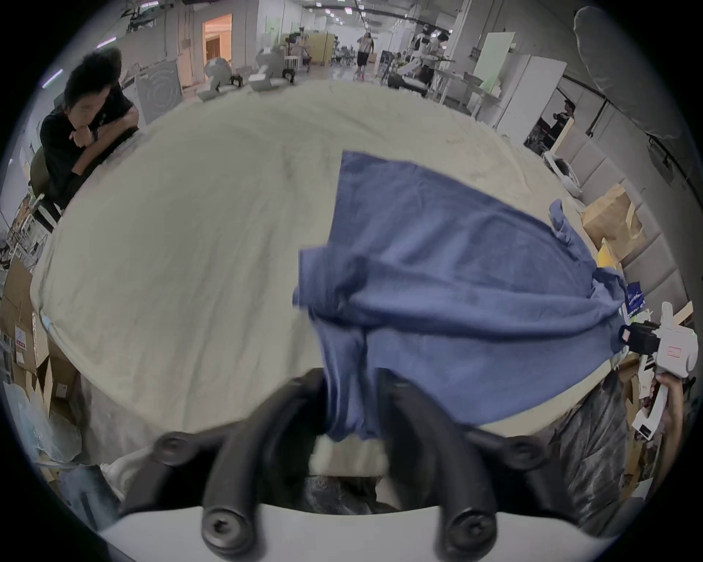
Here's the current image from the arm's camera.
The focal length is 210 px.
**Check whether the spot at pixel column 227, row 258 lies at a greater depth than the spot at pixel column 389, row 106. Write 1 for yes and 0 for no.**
0

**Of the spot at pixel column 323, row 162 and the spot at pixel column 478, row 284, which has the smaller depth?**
The spot at pixel column 478, row 284.

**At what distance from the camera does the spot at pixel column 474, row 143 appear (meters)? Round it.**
~0.42 m.

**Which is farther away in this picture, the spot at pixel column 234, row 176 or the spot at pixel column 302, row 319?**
The spot at pixel column 234, row 176.

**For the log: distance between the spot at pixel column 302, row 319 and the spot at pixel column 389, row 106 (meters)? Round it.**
~0.62 m.

